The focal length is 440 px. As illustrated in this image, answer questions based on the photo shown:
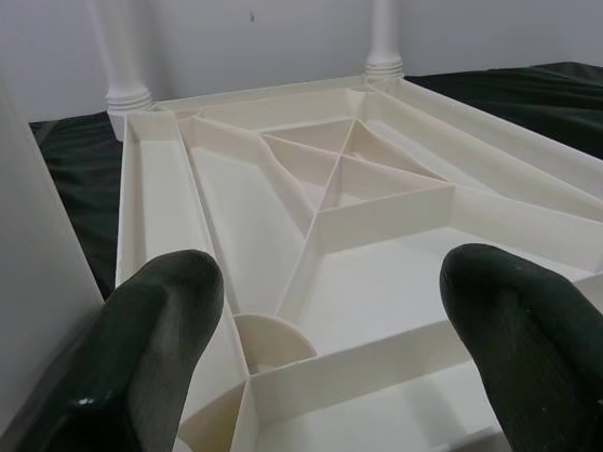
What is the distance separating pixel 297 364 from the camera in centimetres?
14.0

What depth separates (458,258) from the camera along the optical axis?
9.4cm

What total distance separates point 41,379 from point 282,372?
86mm

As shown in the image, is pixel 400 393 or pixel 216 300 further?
pixel 400 393

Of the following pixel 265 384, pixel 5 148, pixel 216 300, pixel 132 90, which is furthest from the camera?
pixel 132 90

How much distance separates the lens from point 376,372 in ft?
0.483

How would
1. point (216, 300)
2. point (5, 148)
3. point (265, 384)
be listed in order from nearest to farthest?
point (5, 148) < point (216, 300) < point (265, 384)

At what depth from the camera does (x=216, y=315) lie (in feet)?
0.314

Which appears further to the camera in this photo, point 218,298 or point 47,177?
point 218,298

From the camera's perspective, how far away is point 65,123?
52.4 cm

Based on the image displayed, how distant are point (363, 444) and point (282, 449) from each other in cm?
2.5

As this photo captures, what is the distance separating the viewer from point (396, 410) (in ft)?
0.466

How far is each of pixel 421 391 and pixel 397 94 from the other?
44.6 cm

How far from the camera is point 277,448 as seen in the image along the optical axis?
134 mm

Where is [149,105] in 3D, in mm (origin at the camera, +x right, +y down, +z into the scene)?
(-161, -127, 466)

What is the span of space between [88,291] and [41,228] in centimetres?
1.2

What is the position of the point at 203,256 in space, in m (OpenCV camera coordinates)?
(-0.021, 0.007, 0.095)

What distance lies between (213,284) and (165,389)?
28mm

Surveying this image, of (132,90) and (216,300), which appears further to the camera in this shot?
(132,90)

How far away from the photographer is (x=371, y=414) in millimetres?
142

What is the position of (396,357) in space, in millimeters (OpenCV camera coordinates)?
(32, 44, 147)

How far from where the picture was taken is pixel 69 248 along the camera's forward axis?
0.068 m

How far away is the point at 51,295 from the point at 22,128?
25 mm
